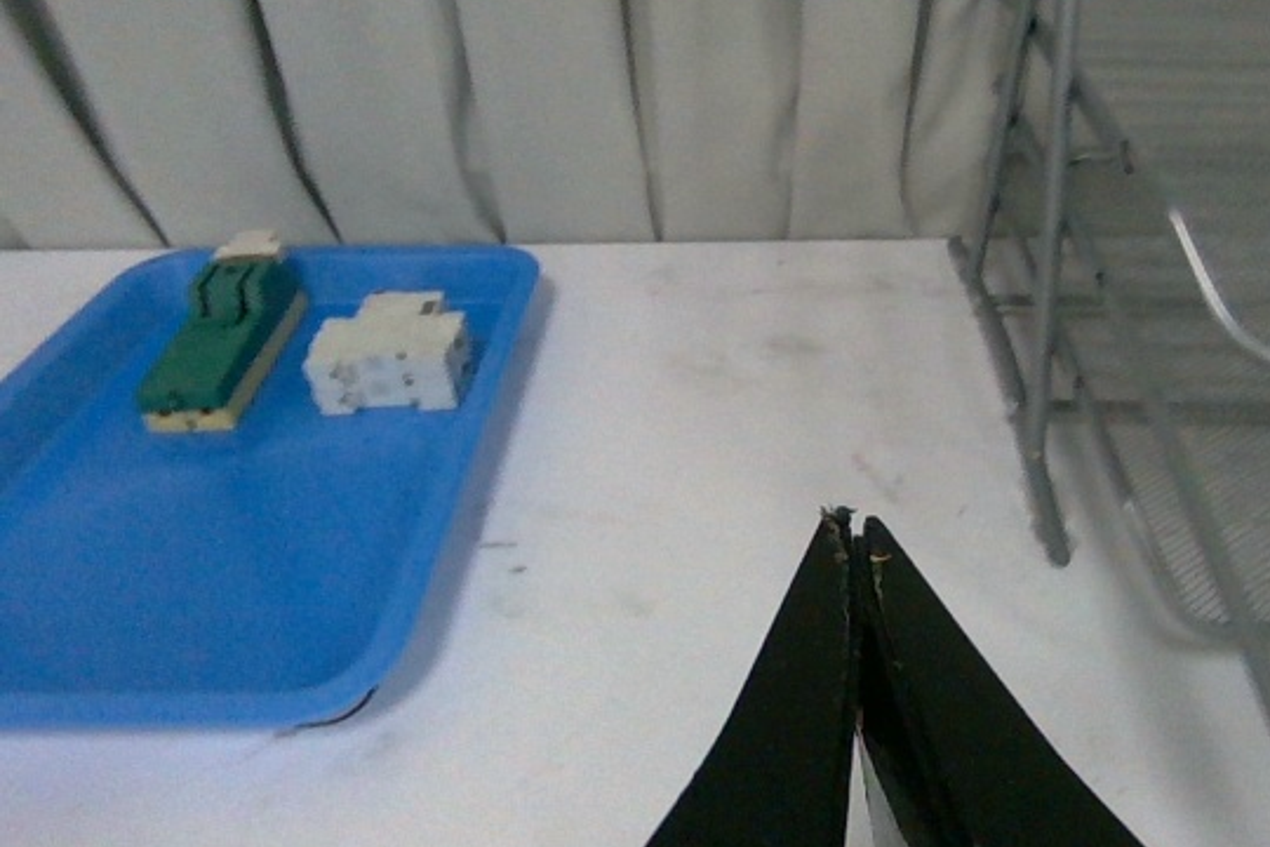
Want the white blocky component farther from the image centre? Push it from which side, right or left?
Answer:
right
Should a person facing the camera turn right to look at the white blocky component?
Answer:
yes
